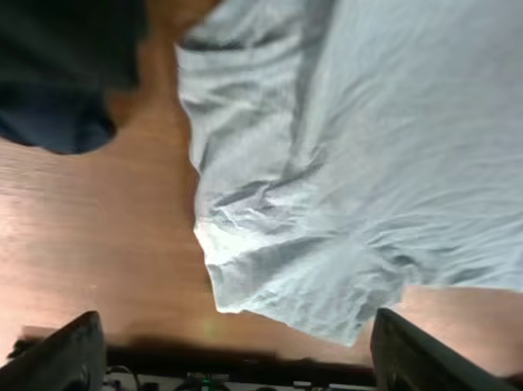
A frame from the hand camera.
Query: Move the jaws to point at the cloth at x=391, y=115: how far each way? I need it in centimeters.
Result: 11.5 centimeters to the right / 1.0 centimeters up.
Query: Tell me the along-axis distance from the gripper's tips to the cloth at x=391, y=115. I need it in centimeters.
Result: 20.6 centimeters.
